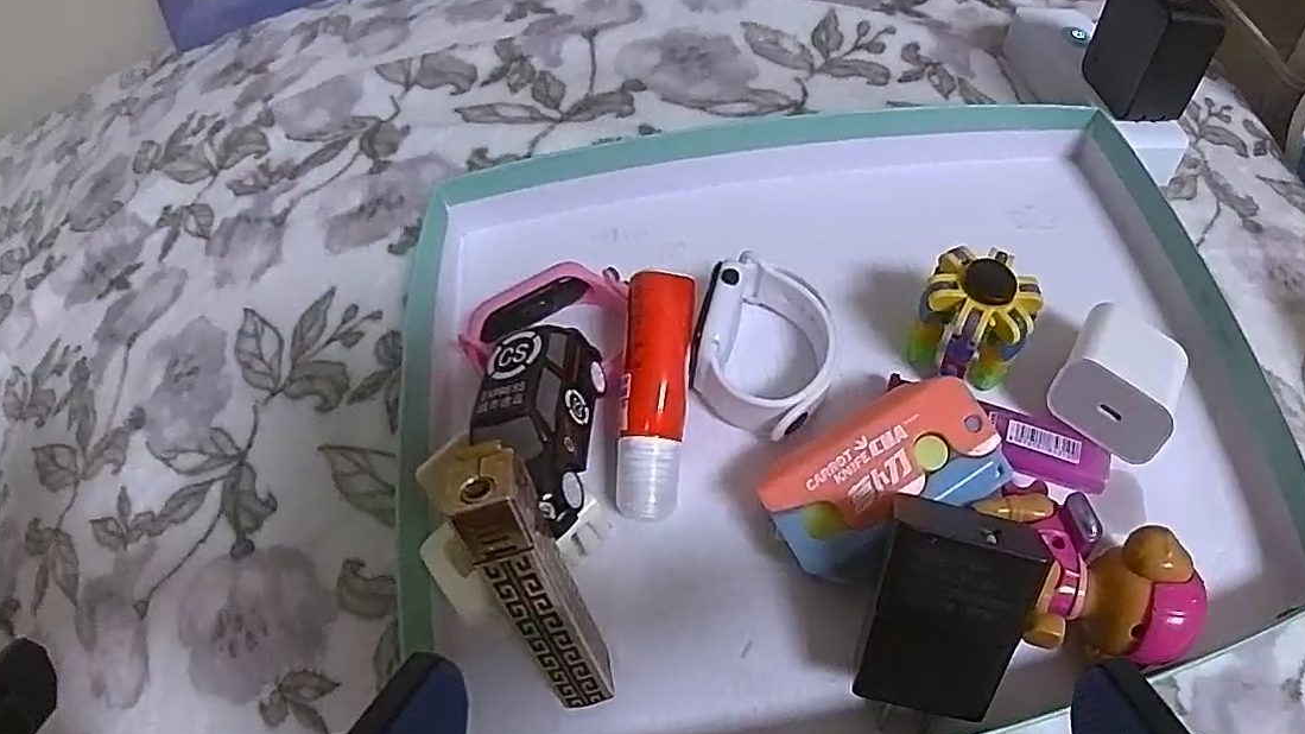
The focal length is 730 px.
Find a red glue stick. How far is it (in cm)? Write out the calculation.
Location: (656, 381)
Opposite edges: (645, 519), (664, 271)
Apparent span = sqrt((664 - 645)**2 + (519 - 271)**2) = 249 px
Actual span ~ 7.7 cm
Depth = focal length * actual span / apparent span = 730 * 7.7 / 249 = 22.6 cm
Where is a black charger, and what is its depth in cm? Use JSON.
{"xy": [952, 607], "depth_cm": 17.4}
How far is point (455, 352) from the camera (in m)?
0.257
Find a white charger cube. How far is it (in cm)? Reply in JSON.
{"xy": [1119, 381], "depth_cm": 21.1}
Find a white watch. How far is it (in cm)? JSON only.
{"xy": [762, 346], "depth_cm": 25.7}
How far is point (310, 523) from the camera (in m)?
0.229
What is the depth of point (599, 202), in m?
0.288
